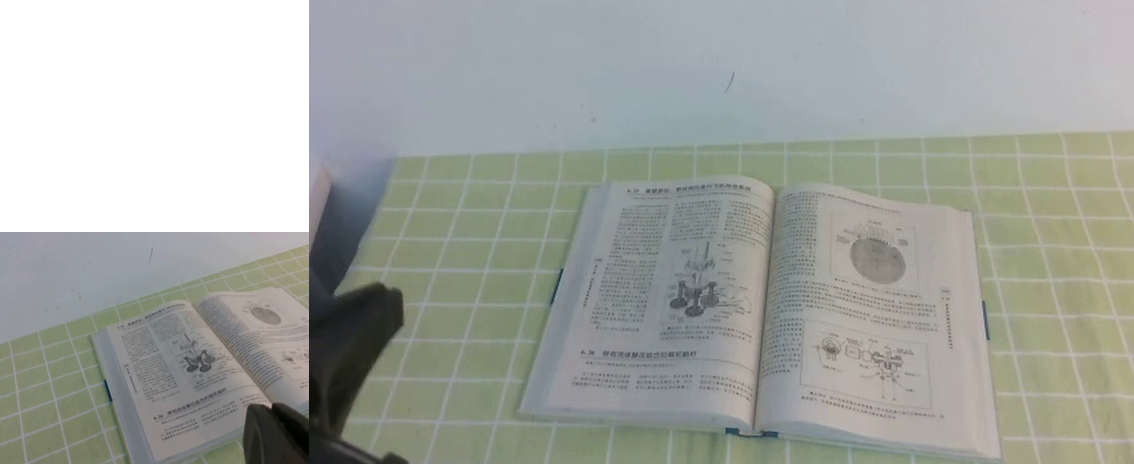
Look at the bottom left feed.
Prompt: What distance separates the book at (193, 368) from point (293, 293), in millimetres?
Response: roughly 346 mm

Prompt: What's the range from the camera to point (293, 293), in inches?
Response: roughly 24.4 in

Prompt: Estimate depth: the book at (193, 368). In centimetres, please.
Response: roughly 41.9 cm

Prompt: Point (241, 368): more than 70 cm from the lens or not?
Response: nope

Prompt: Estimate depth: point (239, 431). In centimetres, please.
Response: roughly 34.9 cm

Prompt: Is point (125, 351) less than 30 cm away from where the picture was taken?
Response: nope

